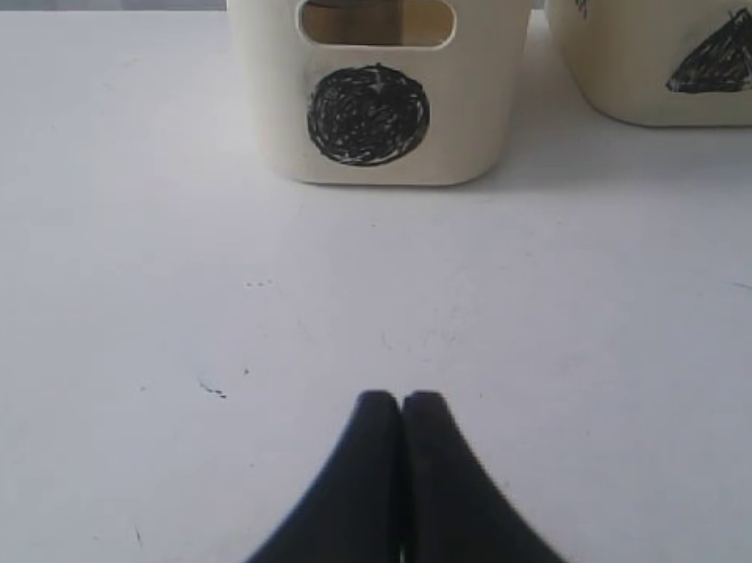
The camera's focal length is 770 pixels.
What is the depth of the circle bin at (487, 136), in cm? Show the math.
Physical size ≈ 15.3 cm
Opposite edges: (233, 41), (522, 46)
Size in the image = √((522 − 233)² + (46 − 41)²) = 289 px
Depth = focal length × physical size ÷ size in the image = 770 × 15.3 ÷ 289 = 40.8 cm
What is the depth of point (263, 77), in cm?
40.7
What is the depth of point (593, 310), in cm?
37.5
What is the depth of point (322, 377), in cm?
33.4
